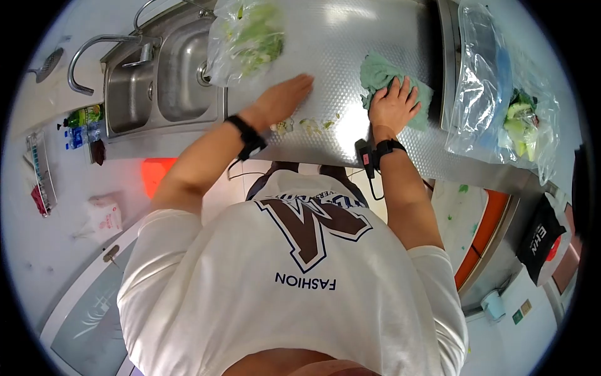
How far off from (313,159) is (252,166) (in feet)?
2.630

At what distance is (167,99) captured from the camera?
1.577 ft

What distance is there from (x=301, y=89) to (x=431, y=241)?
15.44 inches

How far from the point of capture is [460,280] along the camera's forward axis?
2.080 ft

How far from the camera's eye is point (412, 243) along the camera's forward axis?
223mm

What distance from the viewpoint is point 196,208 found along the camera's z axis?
0.297 metres

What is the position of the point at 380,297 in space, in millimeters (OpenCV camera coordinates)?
(86, 103, 160)

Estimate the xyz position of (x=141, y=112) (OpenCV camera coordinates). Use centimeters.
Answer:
(-77.5, -41.3, 66.5)

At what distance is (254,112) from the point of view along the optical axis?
1.143 ft

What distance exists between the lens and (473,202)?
1.956ft

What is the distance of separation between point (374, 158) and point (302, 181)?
17.2cm

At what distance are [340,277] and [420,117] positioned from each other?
43.2cm

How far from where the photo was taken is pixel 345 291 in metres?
0.174

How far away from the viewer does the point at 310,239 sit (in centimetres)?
21.7

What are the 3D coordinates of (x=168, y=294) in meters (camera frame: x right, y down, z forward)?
(-0.123, 0.097, 0.137)

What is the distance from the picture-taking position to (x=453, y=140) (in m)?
0.313
